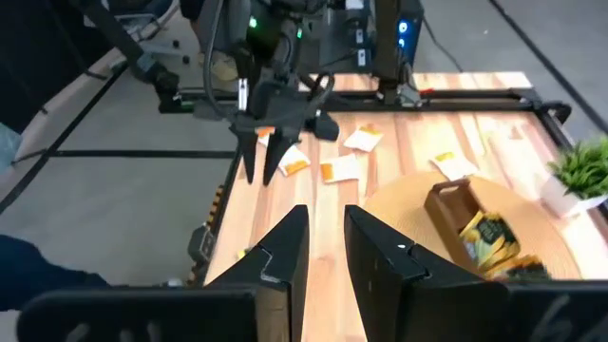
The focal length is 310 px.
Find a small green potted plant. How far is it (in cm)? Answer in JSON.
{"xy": [575, 190], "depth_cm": 51.7}
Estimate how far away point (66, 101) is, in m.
2.533
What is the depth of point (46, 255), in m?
1.554
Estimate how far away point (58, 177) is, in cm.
193.1
